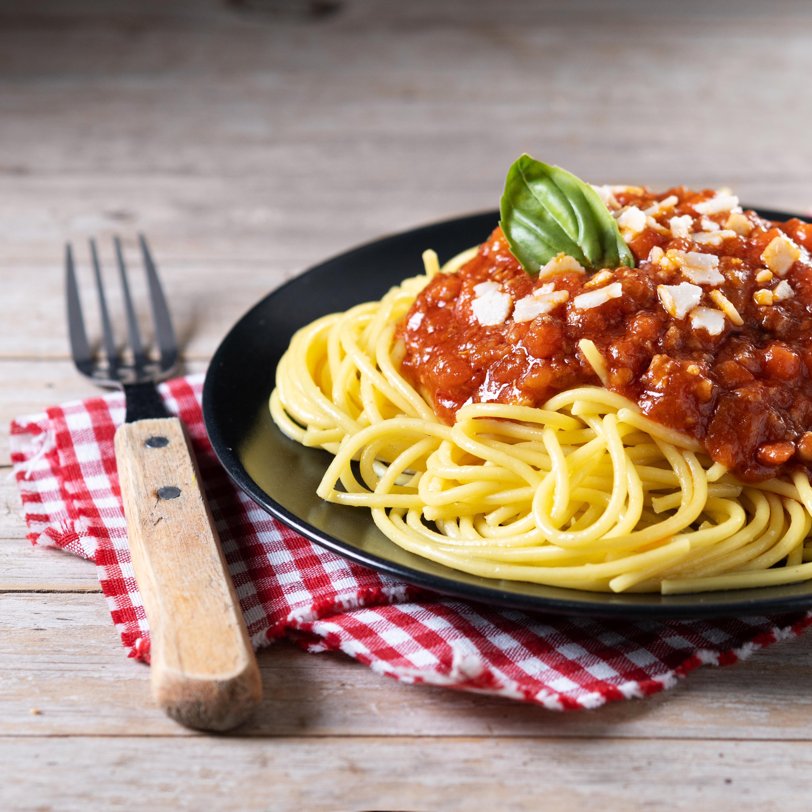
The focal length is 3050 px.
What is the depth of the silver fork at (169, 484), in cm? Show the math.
Edges: (94, 241), (219, 730)
Real span ≈ 11.3 cm
Apparent span = √((219 − 94)² + (730 − 241)²) = 505 px
Distance from the camera = focal length × real span / apparent span = 3050 × 11.3 / 505 = 68.2 cm
